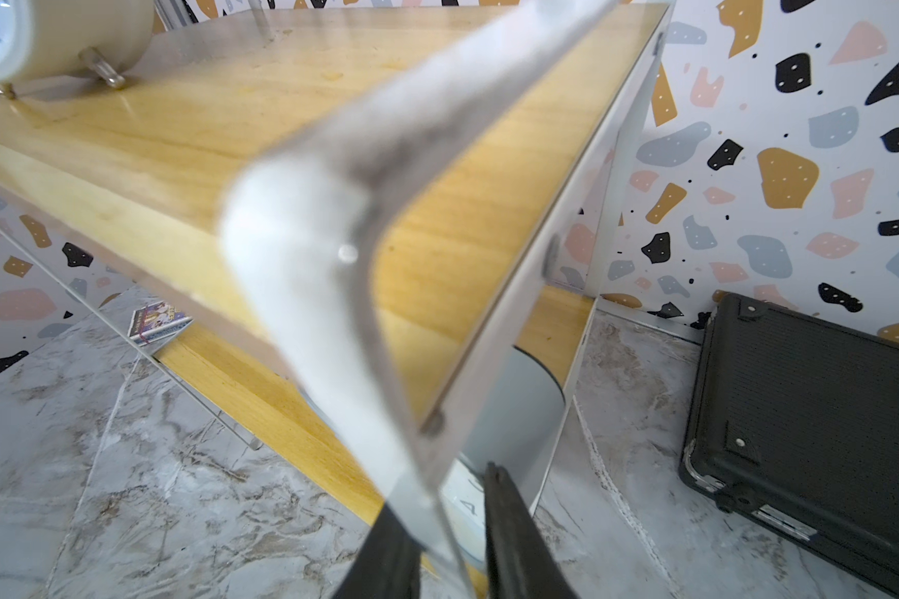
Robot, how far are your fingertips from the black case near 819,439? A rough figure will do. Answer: ~36 cm
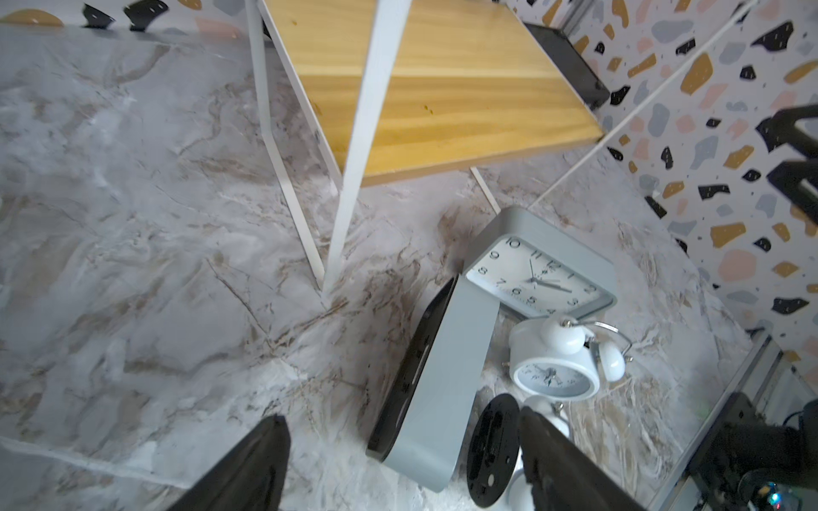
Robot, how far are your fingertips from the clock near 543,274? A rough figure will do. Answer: ~26 cm
